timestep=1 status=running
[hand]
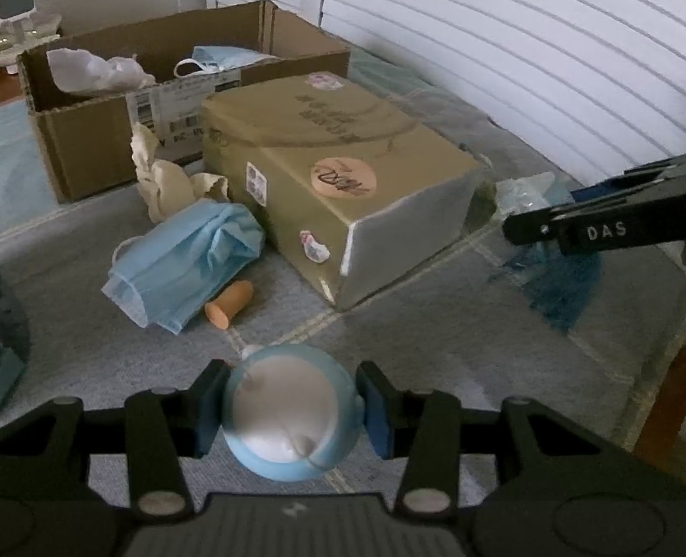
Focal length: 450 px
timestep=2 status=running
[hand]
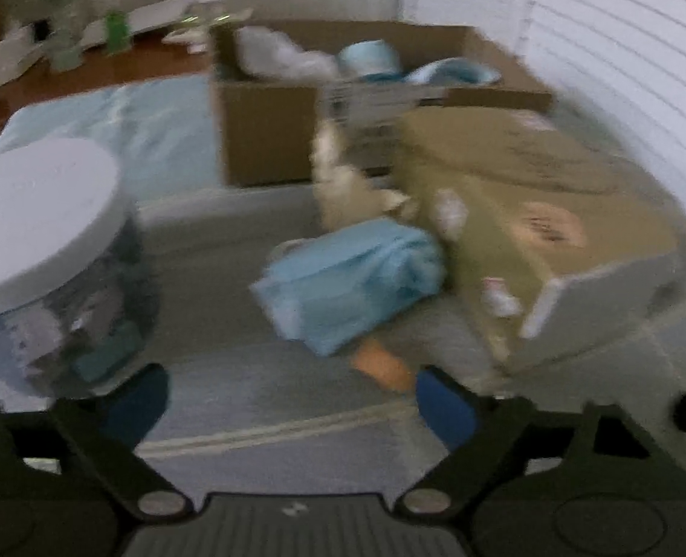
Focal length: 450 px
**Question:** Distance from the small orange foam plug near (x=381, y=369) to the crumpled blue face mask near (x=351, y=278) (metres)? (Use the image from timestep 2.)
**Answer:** Roughly 0.038 m.

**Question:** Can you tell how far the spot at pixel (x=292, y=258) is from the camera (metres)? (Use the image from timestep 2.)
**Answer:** 0.174 m from the camera.

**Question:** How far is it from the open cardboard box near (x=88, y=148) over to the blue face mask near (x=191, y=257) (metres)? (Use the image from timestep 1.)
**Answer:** ~0.107 m

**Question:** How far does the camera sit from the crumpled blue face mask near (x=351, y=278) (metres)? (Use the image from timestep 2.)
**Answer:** The camera is 0.180 m from the crumpled blue face mask near (x=351, y=278).

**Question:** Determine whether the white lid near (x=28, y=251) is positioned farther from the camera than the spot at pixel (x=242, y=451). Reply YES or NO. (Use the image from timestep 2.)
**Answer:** NO

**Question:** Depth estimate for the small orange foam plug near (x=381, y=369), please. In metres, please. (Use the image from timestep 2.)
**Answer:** That's 0.176 m.

